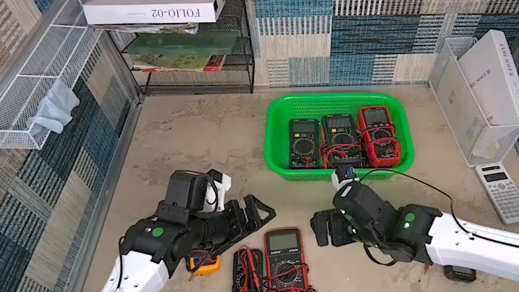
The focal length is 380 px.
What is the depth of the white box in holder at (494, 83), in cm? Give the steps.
True size ~ 11.7 cm
Opposite edges: (471, 92), (516, 74)
Size in the image = sqrt((516 - 471)**2 + (92 - 74)**2) = 48 px
Depth = focal length * true size / size in the image = 380 * 11.7 / 48 = 92.6 cm
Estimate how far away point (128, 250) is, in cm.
52.4
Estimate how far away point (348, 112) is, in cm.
105.3
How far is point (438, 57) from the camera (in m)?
1.176
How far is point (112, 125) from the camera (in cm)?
114.2
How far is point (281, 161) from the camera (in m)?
1.046
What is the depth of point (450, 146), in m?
1.087
